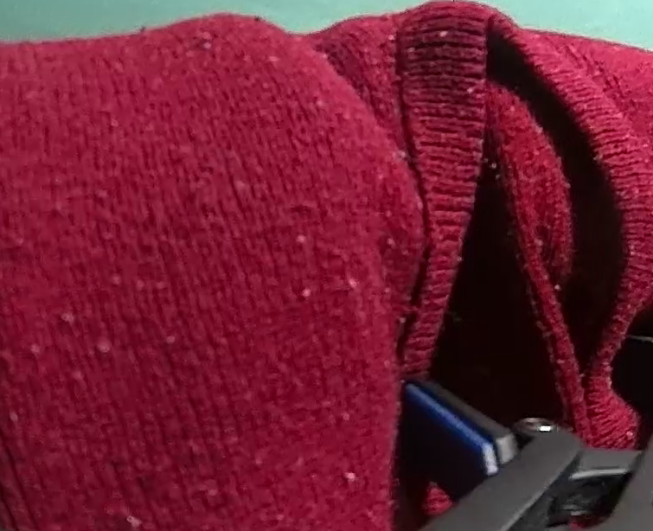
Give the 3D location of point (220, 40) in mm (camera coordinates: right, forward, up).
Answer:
(-20, 123, 45)

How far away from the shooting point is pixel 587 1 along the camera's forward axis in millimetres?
341

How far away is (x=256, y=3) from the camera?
236 millimetres

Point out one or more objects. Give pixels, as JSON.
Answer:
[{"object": "dark red knit sweater", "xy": [181, 246]}]

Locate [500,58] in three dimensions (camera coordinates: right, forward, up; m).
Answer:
(0.043, 0.147, 0.049)

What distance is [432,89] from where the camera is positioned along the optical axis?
0.142 metres

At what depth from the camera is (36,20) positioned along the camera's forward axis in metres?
0.197

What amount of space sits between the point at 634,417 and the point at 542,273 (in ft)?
0.181

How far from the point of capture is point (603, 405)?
0.155 metres

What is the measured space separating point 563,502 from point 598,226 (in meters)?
0.082

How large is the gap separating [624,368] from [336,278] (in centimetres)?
10.2

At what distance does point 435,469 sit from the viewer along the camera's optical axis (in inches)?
4.65

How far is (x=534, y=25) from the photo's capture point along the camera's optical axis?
0.993ft

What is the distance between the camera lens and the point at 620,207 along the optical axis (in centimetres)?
14.5

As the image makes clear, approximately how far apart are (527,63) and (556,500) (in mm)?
103
